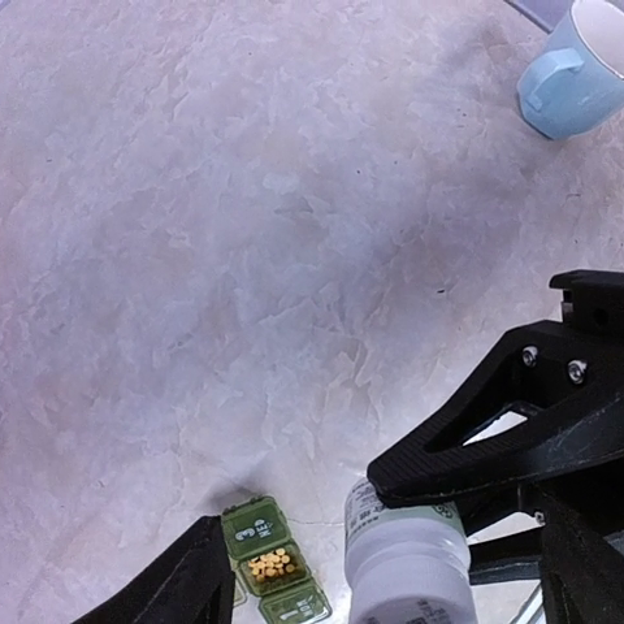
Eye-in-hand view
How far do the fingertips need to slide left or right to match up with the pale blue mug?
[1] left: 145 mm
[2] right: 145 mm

2

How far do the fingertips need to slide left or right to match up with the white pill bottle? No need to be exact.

Right: 5 mm

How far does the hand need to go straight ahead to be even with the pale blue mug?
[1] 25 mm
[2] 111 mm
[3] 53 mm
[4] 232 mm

4

